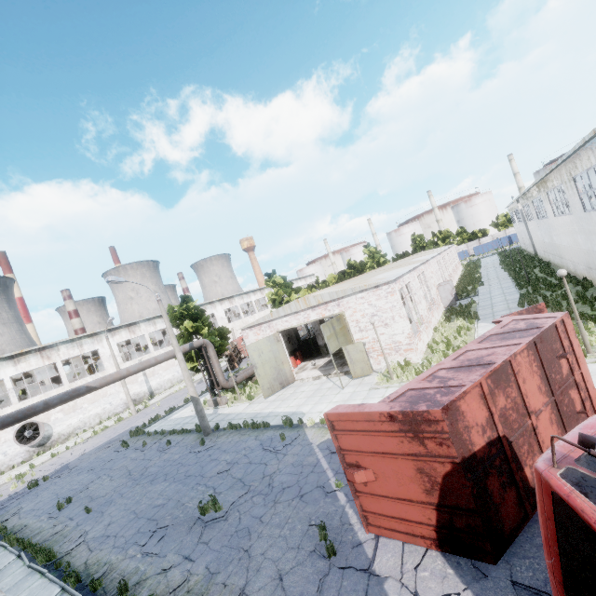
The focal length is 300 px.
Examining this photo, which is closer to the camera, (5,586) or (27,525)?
(5,586)

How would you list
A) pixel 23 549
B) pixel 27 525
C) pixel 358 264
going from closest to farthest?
pixel 23 549 < pixel 27 525 < pixel 358 264

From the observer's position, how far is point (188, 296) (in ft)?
84.3

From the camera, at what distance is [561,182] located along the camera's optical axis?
18.8m

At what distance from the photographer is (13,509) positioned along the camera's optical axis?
55.5ft

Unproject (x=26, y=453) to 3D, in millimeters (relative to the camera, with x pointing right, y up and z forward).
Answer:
(-24980, -14268, 27422)

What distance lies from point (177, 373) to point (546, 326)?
138 ft

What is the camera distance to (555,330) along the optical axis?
7.65 metres

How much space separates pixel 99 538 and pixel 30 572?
7.50 feet

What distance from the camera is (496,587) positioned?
17.0ft

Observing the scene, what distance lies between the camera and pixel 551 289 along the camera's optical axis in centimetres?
2109

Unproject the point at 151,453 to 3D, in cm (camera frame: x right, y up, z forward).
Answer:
(-886, -942, 1800)

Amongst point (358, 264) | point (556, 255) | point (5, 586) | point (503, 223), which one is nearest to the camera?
point (5, 586)

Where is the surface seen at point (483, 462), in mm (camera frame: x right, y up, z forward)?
(3643, -3223, 5844)

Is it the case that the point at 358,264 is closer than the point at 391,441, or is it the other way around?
the point at 391,441

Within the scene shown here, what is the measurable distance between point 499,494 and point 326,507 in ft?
15.1

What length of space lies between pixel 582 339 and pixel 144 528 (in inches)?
708

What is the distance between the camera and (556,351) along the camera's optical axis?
752cm

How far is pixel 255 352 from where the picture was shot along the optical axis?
2069 cm

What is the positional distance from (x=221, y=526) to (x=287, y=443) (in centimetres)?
428

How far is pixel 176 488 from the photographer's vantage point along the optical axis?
12.8 m

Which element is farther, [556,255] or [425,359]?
[556,255]

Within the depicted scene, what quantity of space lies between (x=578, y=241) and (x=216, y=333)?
27.3 metres
